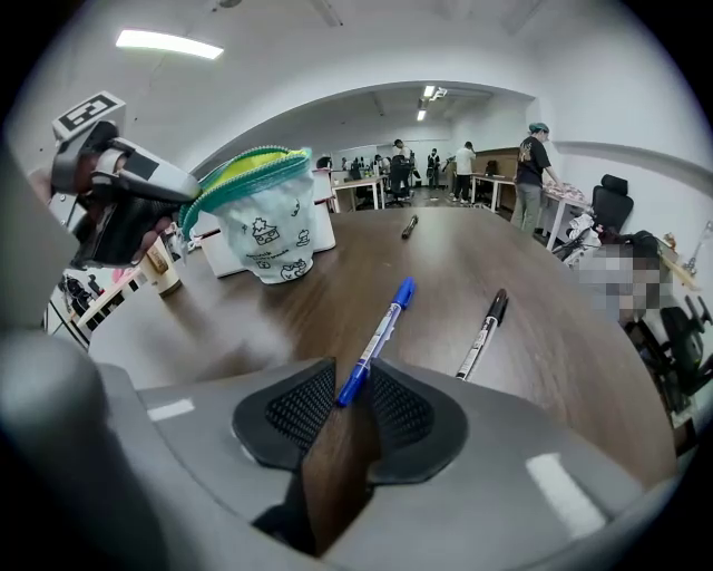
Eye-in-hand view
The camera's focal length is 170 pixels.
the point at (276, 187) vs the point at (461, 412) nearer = point at (461, 412)
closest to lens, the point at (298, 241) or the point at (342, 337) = point at (342, 337)
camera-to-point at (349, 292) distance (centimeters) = 19.1
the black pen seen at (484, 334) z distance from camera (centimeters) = 11.1
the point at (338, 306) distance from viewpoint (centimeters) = 17.5
